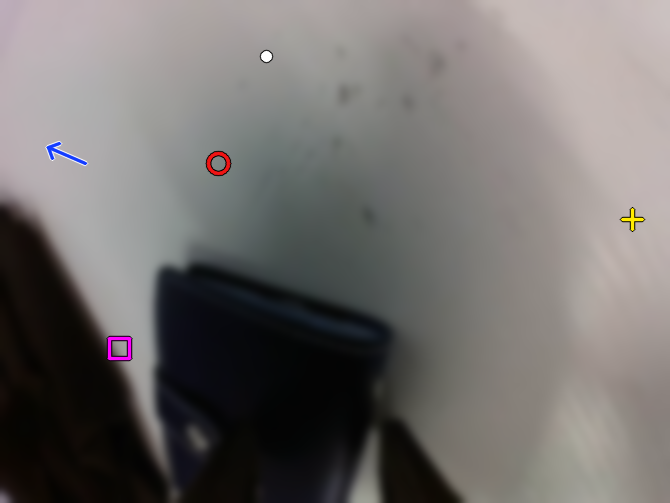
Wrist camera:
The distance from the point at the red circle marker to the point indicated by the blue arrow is 17.2 cm.
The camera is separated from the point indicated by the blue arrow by 18.5 cm.
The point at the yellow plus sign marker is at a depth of 6.3 cm.
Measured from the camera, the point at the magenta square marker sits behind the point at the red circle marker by 4.8 cm.
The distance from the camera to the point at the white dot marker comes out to 10.1 cm.
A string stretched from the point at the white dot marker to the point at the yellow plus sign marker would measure 11.1 cm.
